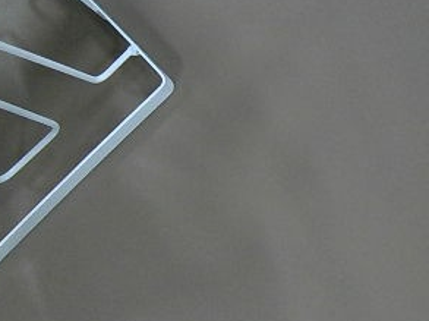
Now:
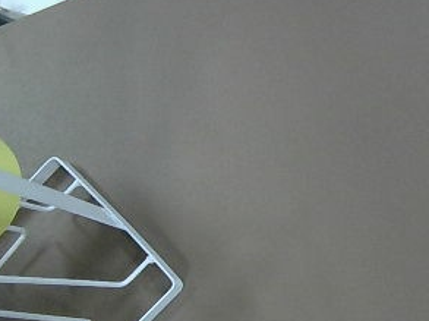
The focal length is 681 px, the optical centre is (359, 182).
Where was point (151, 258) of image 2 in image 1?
[134, 49]
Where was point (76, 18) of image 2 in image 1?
out of view
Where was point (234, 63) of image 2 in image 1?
out of view
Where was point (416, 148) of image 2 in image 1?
out of view
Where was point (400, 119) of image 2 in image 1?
out of view
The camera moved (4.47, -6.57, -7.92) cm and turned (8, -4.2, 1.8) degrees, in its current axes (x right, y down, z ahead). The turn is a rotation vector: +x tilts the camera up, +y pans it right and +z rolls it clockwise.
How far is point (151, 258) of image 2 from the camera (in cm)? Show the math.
Match in image 1: (134, 49)
Lens distortion: small
Corrected for the turn = (134, 49) rotated by (-8, 4.2, -1.8) degrees = (189, 154)
Shift in y = 154 - 258 = -104 px
Pixels from centre = 154 - 182 = -28 px
Depth = (focal length × move down - pixels from centre × move ahead) / shift = (681 × (-6.57) - (-28) × (-7.92)) / (-104) = (-4474.17 - 221.76) / (-104) = -4695.93 / (-104) = 45.2 cm
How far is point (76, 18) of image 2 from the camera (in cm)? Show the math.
Match in image 1: out of view, so can't triangulate
Depth ≈ 50.9 cm
